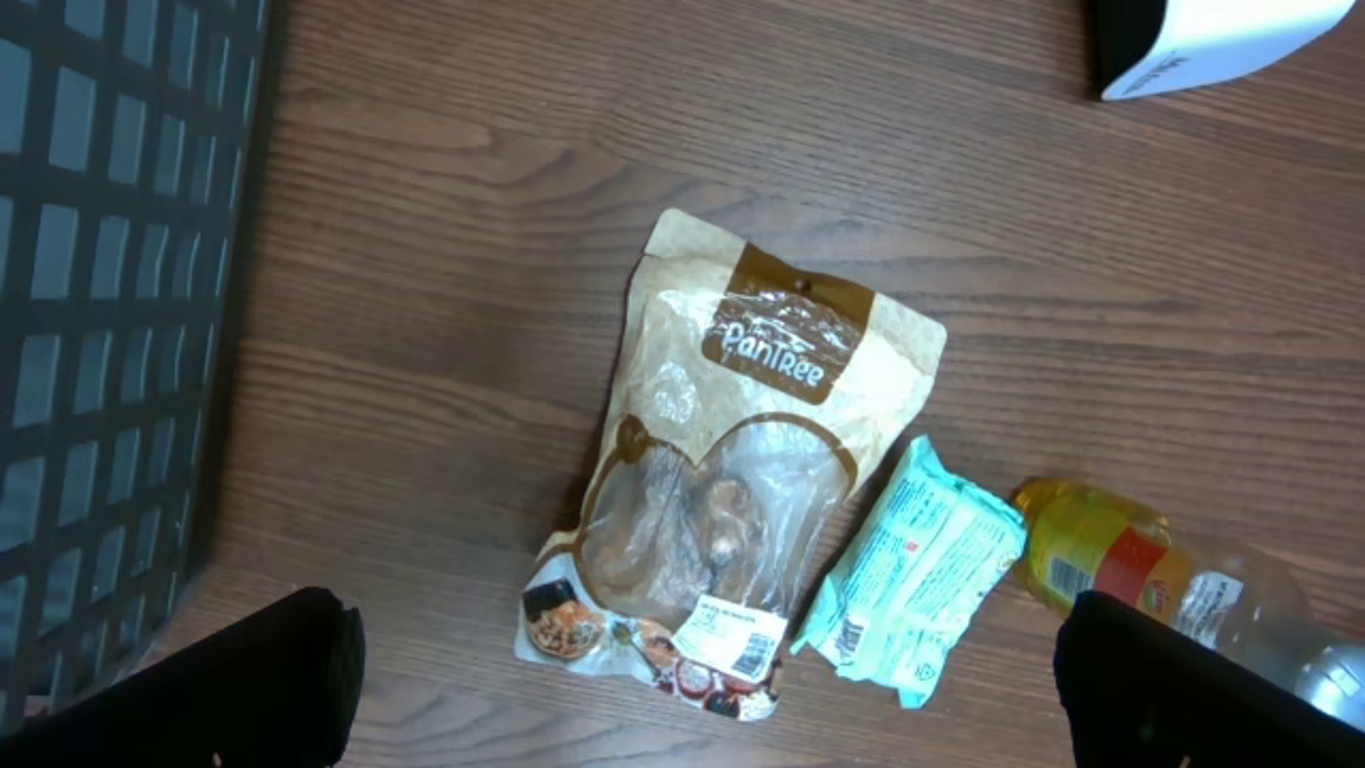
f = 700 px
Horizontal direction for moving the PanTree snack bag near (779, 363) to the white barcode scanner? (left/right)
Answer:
Right
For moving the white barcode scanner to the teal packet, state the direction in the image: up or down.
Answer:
Down
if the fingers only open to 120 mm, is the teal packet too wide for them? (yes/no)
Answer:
No
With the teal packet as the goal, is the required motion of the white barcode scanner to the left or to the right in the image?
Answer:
Left
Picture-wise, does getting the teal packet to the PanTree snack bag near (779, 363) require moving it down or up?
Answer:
Up
